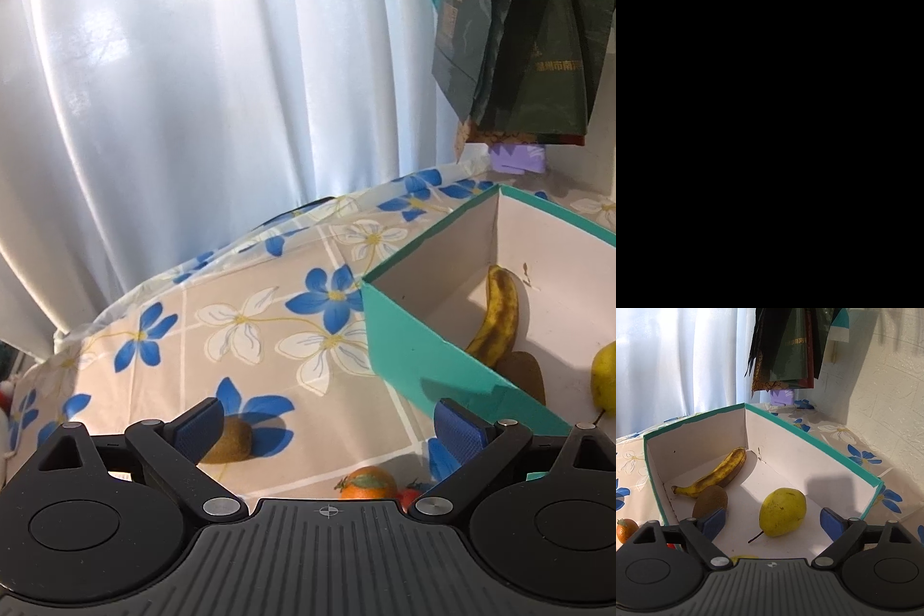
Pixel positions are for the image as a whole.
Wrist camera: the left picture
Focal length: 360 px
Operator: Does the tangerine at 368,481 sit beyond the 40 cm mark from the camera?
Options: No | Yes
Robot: No
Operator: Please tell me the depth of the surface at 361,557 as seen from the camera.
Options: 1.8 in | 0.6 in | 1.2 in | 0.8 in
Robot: 1.8 in
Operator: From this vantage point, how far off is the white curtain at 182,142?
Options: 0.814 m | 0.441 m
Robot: 0.441 m
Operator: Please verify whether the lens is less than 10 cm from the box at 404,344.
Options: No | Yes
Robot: No
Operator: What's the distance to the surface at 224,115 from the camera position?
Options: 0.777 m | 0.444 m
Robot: 0.444 m
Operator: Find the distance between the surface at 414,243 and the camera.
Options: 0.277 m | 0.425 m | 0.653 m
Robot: 0.277 m
